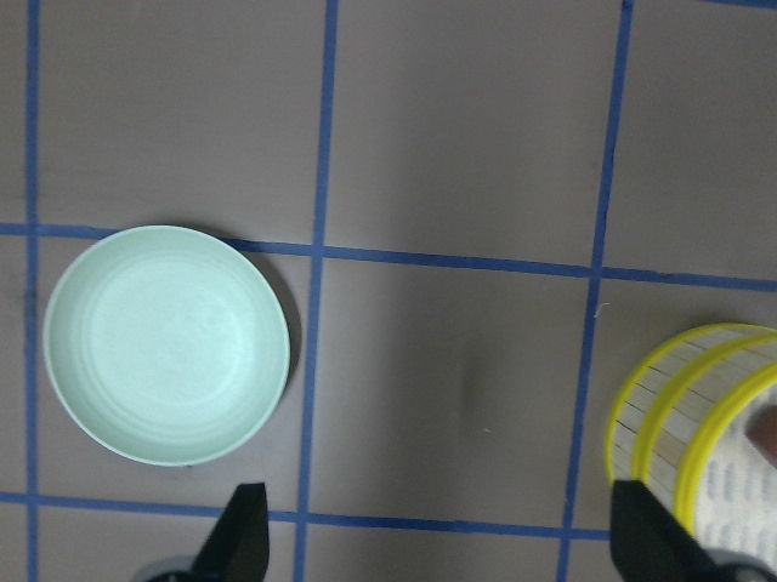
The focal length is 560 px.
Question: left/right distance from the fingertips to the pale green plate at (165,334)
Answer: left by 20.8 centimeters

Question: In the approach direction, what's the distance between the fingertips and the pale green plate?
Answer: 32.5 centimeters

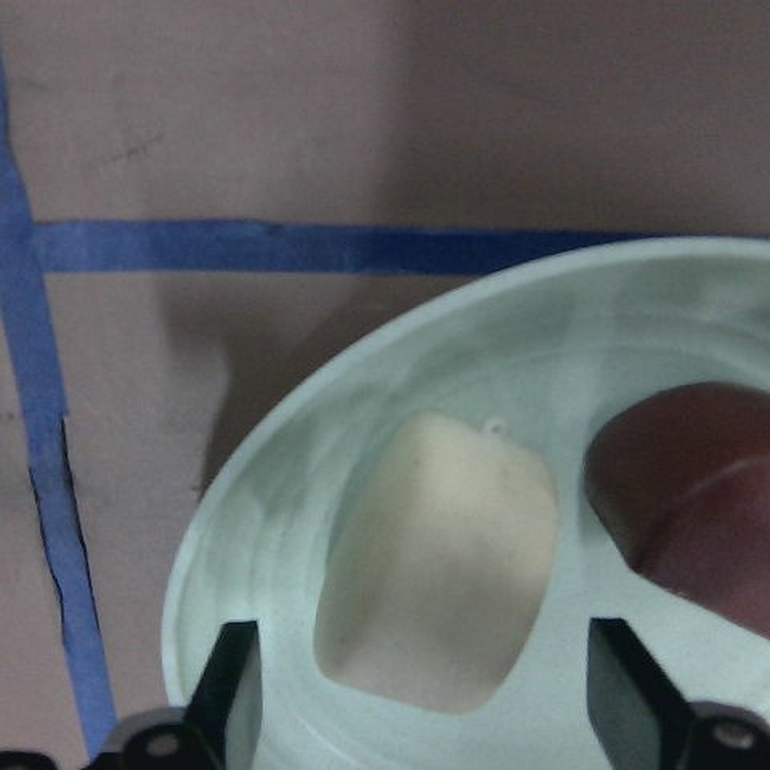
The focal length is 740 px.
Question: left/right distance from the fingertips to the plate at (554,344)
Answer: right by 2.7 centimeters

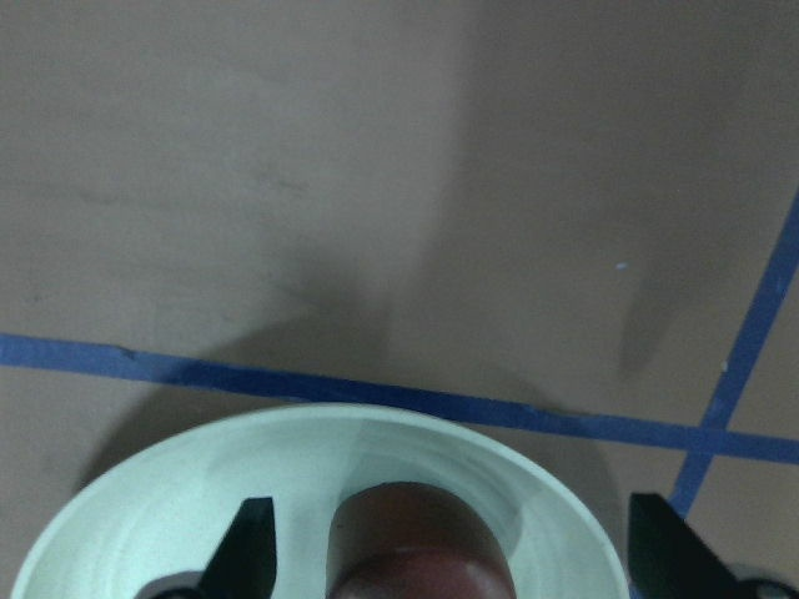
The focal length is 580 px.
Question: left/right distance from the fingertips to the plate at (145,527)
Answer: left by 9.6 centimeters

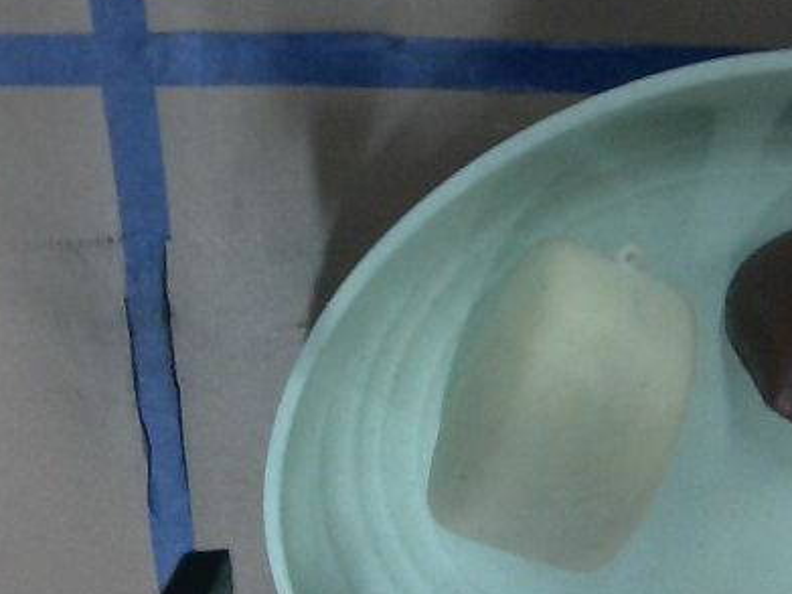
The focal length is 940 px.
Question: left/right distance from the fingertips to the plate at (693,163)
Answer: right by 3.6 centimeters

